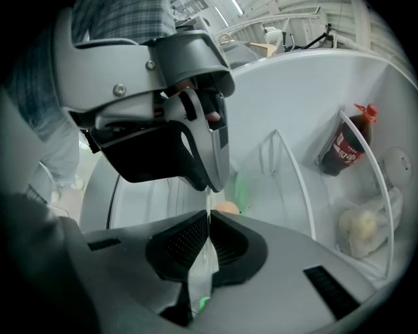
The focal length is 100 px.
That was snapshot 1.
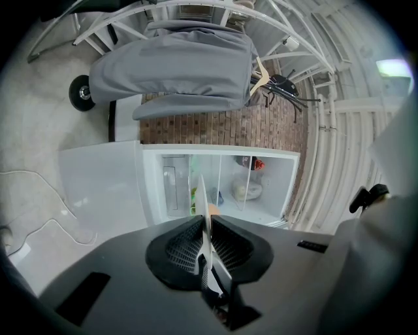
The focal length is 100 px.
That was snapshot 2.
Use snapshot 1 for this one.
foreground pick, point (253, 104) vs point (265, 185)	point (253, 104)
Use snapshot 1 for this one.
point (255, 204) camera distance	402 millimetres
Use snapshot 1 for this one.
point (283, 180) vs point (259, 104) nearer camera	point (259, 104)
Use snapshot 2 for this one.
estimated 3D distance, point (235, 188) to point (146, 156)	707 millimetres
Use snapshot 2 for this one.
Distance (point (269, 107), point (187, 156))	1169 millimetres
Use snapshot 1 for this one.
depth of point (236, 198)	331 millimetres
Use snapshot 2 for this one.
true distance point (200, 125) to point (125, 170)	789 millimetres
